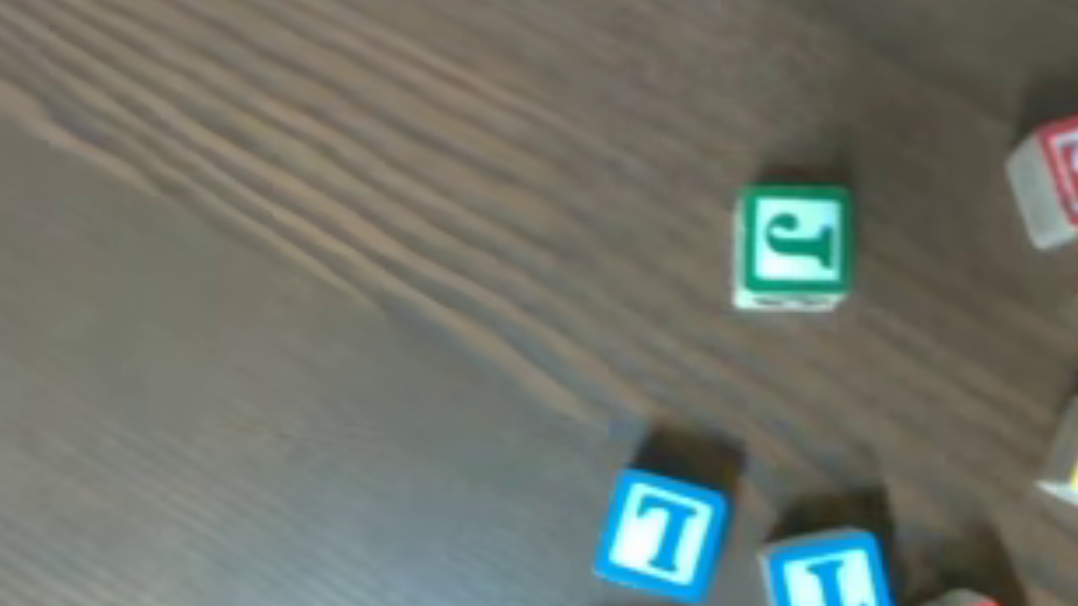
From this photo, how wide is the blue block seen at (666, 516)? (in centimeters) Just the number.
3.0
